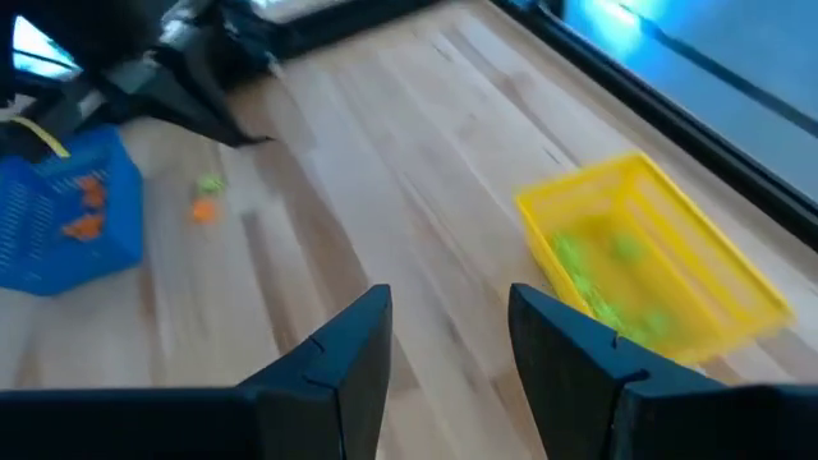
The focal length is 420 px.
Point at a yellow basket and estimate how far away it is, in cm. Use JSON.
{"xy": [643, 266], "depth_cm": 32.6}
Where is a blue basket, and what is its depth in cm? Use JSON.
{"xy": [49, 262], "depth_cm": 33.6}
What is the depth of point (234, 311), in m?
0.35
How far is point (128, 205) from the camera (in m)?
0.39
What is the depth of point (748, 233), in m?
0.34
